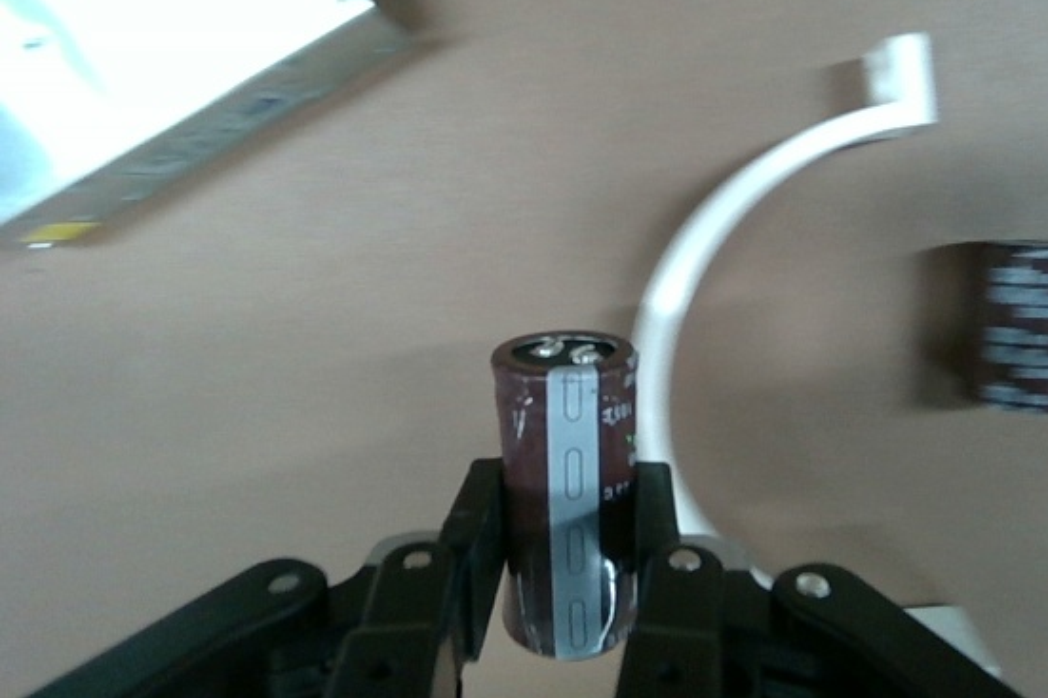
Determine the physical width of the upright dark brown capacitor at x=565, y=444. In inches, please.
I'd estimate 1.0 inches.

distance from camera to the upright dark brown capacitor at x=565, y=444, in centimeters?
Maybe 14.1 centimeters.

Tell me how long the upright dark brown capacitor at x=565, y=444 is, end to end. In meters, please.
0.065 meters, roughly.

